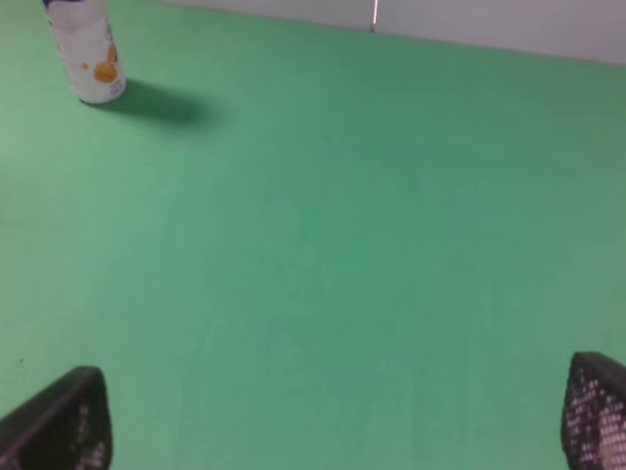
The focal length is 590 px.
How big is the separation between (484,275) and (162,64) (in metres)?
0.383

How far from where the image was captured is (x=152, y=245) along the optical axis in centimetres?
46.1

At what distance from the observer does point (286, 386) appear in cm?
38.9

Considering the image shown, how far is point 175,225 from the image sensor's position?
0.475 m

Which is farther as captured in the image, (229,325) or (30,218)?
(30,218)

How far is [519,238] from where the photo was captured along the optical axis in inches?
18.60

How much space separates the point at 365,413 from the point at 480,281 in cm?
13.8

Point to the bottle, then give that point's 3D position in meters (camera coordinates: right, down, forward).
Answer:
(85, 49), at (-0.196, -0.159, 0.514)

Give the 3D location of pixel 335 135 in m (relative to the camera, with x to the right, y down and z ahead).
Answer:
(0.018, -0.092, 0.547)

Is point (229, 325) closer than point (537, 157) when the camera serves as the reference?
Yes

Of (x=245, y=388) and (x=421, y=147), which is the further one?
(x=421, y=147)

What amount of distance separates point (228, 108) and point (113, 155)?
115mm

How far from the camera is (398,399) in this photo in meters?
0.384

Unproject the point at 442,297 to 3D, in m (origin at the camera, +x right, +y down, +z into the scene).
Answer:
(0.093, 0.045, 0.435)

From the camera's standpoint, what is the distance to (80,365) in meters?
0.396

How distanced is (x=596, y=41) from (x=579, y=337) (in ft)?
1.127

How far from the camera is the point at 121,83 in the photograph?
566 mm

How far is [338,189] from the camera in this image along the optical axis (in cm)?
50.3
